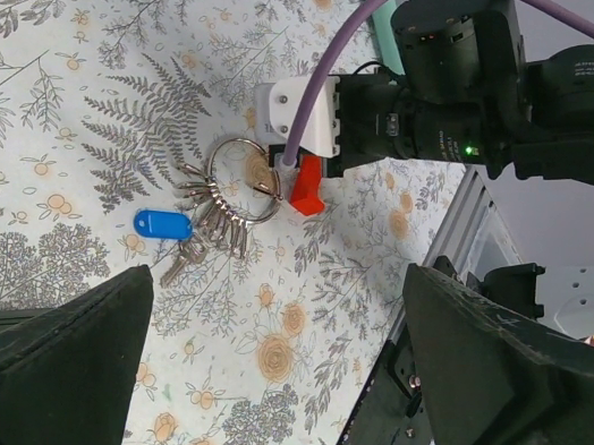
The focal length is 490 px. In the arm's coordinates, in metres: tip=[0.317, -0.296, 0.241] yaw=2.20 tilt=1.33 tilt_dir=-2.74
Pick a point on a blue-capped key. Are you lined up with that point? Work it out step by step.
Blue-capped key: pixel (159, 224)
Going straight down, the gripper lands at: (42, 339)
Offset right in the image ≈ 0.068 m
Offset up in the image ≈ 0.092 m
Image right, in the arm's axes = (cos(yaw), sin(yaw)) = (cos(2.20), sin(2.20)) = (-0.589, 0.808)
Image up, in the arm's axes = (-sin(yaw), cos(yaw)) = (-0.808, -0.589)
Move = offset right * image right + offset up * image up = 0.068 * (-0.589, 0.808) + 0.092 * (-0.808, -0.589) = (-0.114, 0.001) m
Target = tip + move = (0.317, -0.296) + (-0.114, 0.001) = (0.203, -0.295) m
Length of the move = sqrt((-0.114)^2 + 0.001^2) = 0.114 m
Lined up (within 0.02 m)? 0.114 >= 0.02, so no
